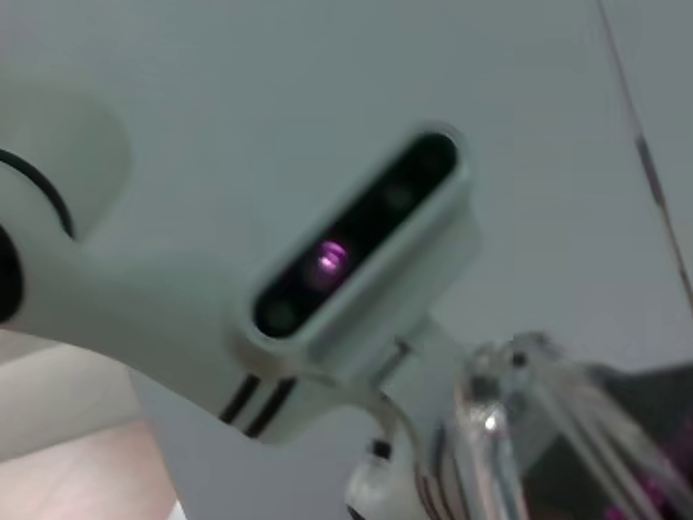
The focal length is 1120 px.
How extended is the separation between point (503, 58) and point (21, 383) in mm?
3664

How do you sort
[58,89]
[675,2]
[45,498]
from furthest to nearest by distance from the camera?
[45,498]
[675,2]
[58,89]

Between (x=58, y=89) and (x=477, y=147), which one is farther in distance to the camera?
(x=477, y=147)

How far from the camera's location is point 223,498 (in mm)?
779

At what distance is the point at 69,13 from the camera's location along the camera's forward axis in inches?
27.69

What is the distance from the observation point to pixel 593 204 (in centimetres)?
70.2

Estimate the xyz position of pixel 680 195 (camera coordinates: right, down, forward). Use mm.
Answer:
(202, -40, 695)

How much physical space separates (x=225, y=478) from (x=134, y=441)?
9.271 feet

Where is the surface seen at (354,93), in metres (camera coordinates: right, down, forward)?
(0.005, -0.104, 0.698)

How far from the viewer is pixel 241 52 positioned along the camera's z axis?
0.70 m

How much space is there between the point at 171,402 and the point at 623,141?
1.120 ft

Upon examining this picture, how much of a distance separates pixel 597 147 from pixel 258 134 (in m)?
0.21

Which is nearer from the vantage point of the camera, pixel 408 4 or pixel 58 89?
pixel 58 89

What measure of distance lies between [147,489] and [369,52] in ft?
8.43

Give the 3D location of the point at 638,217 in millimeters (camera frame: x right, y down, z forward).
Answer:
(179, -27, 702)

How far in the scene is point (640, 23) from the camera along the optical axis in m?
0.67

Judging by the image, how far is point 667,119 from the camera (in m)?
0.68

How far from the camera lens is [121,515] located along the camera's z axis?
9.705 feet

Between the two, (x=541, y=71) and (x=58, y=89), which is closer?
(x=58, y=89)

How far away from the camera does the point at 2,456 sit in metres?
3.66

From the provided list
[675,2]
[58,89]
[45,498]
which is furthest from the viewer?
[45,498]

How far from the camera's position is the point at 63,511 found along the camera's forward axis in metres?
3.11

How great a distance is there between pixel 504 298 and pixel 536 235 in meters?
0.05
